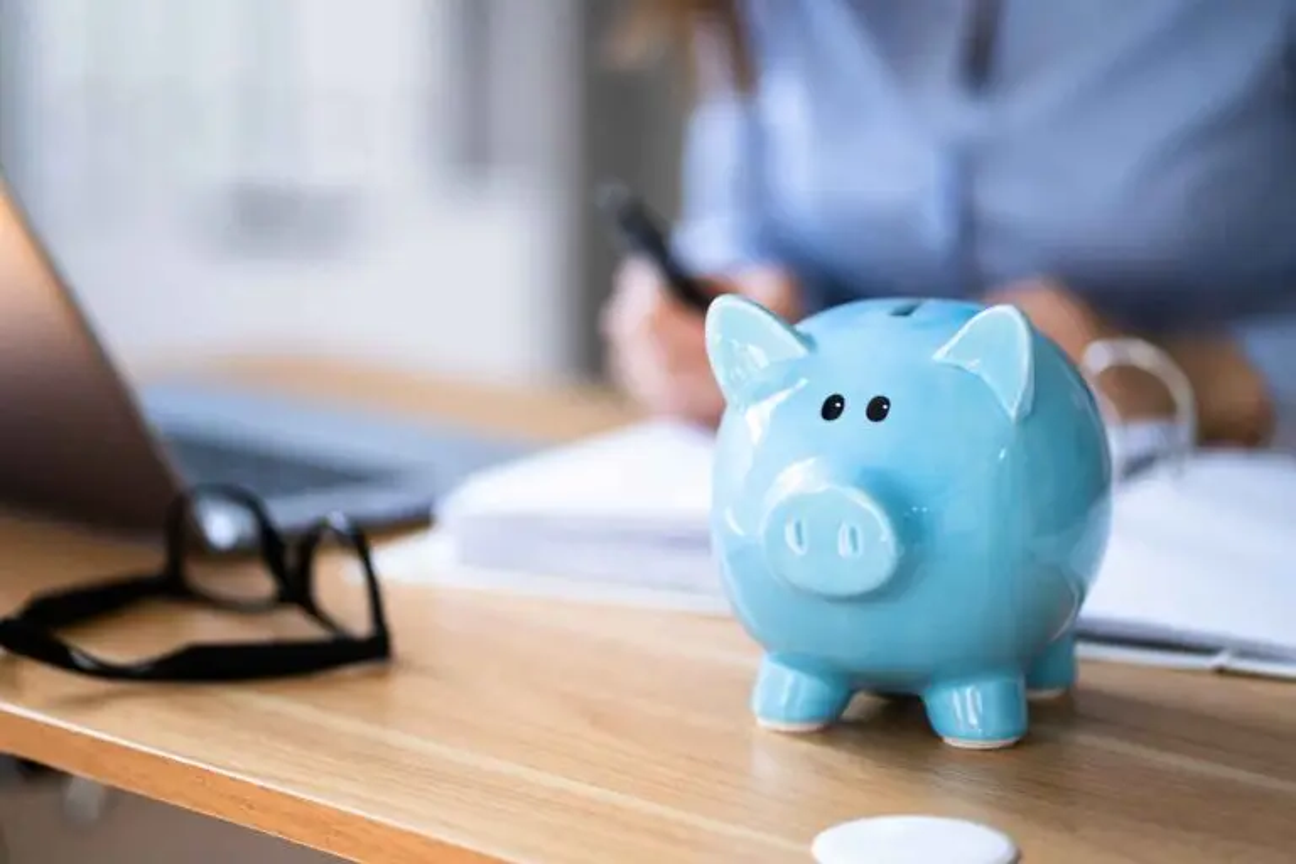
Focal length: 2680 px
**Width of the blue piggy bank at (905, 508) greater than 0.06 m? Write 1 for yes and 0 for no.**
1

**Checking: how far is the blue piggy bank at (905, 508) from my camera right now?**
0.630 m

